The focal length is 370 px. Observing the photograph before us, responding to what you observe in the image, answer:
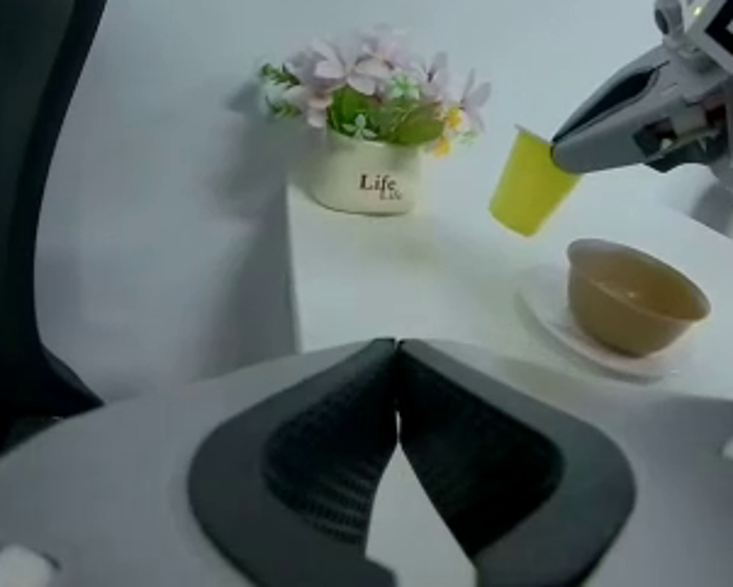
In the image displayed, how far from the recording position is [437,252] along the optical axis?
34.4 centimetres

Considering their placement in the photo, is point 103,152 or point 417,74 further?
point 103,152

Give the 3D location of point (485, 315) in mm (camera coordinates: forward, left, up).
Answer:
(274, -88, -19)

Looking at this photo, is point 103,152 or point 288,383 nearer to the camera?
point 288,383

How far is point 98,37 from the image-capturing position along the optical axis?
0.300 meters

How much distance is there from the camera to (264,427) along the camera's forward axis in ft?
0.246

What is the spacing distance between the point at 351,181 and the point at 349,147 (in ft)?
0.115

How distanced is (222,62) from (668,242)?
0.668 m

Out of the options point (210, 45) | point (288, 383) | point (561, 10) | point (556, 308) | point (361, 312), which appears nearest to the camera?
point (288, 383)

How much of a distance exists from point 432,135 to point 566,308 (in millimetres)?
198

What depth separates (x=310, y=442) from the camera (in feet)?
0.272

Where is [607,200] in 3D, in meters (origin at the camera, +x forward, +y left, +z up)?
(0.592, -0.450, 0.147)

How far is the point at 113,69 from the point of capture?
0.326 metres

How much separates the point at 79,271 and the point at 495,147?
2.084 feet

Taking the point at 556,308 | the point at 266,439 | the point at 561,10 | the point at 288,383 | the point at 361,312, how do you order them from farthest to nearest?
the point at 561,10
the point at 556,308
the point at 361,312
the point at 288,383
the point at 266,439

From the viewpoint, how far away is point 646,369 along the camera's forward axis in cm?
23.4

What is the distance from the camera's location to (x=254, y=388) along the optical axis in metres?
0.090

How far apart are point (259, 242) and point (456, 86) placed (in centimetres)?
33.0

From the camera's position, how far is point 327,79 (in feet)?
0.915

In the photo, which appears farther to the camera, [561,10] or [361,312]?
[561,10]

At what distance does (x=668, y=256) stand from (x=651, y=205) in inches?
11.65

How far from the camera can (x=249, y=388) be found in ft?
0.295

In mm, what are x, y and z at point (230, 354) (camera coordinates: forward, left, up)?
(609, 219, -105)
